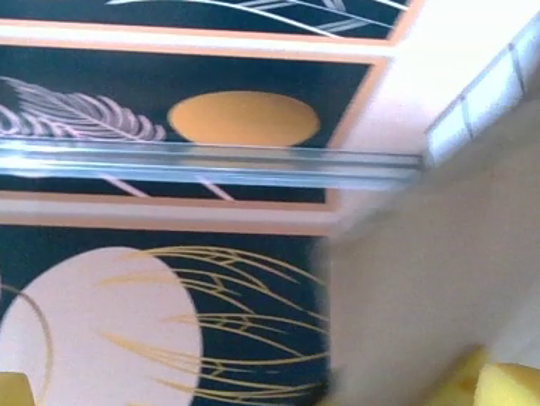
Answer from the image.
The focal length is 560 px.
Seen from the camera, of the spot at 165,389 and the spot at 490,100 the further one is the spot at 165,389.
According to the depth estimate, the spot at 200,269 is 0.730m from the camera.
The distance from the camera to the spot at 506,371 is 0.087m.
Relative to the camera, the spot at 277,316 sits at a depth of 0.724m.
